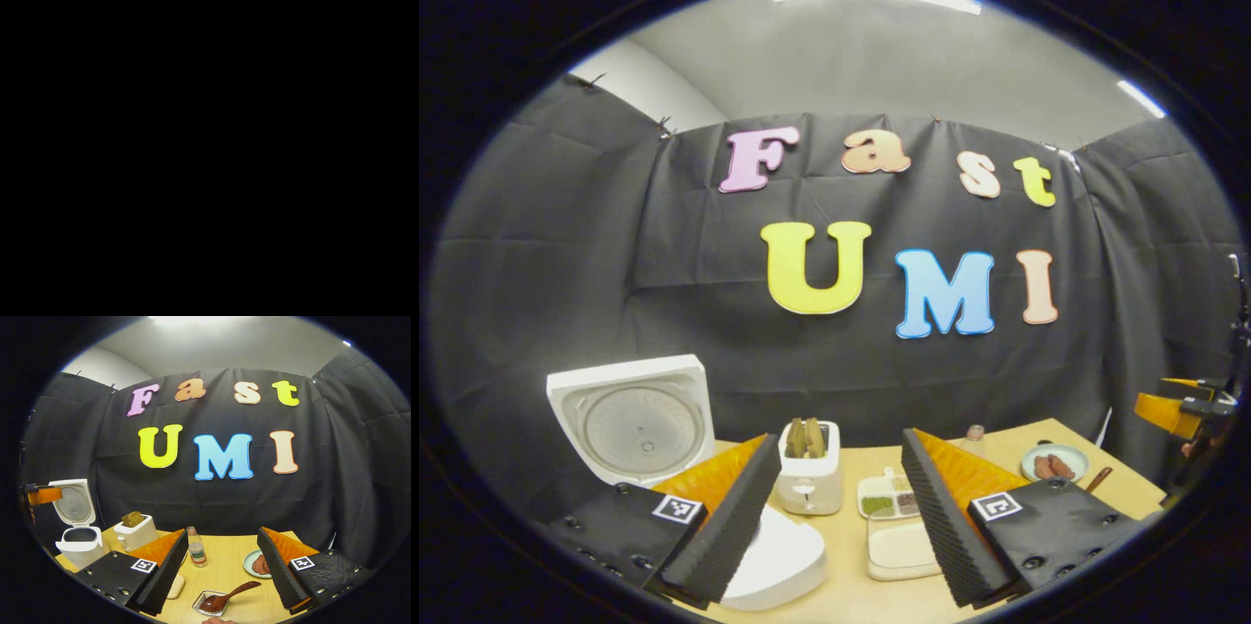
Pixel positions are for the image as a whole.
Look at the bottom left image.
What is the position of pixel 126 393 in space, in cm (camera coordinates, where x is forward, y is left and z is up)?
(89.5, 72.5, 75.8)

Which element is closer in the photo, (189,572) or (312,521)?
(189,572)

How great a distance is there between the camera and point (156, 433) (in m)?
0.852

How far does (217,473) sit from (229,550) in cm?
47.2

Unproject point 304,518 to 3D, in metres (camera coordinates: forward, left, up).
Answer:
(0.668, -0.620, -0.353)

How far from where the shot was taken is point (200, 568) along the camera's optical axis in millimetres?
397

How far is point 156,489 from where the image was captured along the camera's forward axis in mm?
839

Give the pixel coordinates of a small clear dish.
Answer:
(203, 611)

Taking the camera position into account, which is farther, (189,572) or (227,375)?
(227,375)

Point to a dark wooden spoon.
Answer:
[229,595]

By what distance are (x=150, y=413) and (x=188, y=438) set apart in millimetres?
400

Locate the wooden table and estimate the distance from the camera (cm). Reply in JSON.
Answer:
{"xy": [225, 559], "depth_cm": 44.4}

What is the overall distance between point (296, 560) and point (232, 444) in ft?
2.514

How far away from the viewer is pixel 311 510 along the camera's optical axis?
0.658 metres

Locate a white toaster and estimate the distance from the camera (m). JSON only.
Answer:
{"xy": [135, 531], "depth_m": 0.471}

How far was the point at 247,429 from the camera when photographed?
2.540 ft

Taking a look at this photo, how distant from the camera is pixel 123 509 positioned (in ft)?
2.867

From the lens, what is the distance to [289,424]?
733 mm

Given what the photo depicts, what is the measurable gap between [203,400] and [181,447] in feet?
1.306

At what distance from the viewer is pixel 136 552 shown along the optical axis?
3.32 inches

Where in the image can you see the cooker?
(79, 544)

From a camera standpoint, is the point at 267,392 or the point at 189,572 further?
the point at 267,392

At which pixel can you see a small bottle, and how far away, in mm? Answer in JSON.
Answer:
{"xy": [197, 547], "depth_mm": 397}
